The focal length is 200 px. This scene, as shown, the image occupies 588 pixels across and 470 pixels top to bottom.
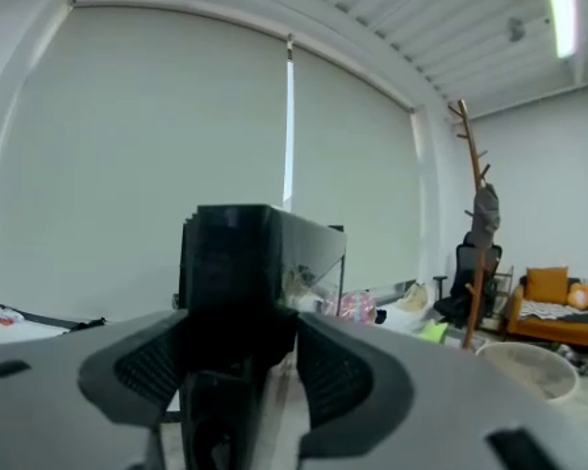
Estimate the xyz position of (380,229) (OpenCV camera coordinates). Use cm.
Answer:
(76.8, -3.7, 176.2)

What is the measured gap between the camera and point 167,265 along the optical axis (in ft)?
2.89

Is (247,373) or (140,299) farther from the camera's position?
(140,299)

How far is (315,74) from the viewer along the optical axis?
4.324 feet

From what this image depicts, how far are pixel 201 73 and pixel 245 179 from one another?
728mm

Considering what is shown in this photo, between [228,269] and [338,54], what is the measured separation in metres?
2.04

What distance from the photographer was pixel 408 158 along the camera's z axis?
2037 millimetres

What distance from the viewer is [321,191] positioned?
1370 millimetres

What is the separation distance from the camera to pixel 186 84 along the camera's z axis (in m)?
0.83

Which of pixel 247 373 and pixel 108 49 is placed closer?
pixel 247 373

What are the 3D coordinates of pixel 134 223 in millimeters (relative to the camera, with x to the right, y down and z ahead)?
(-771, -42, 772)

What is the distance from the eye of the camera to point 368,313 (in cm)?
140.8

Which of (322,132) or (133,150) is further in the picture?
(322,132)

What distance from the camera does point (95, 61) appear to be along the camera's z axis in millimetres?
503

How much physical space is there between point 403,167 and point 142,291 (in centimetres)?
243.8

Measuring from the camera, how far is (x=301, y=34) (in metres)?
1.14

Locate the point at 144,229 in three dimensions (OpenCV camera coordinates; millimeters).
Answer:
(-732, -11, 802)

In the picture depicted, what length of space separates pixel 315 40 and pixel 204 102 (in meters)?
1.12

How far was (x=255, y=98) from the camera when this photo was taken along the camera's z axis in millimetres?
1068

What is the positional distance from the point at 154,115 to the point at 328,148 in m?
1.17

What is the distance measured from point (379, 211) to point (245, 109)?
1362mm
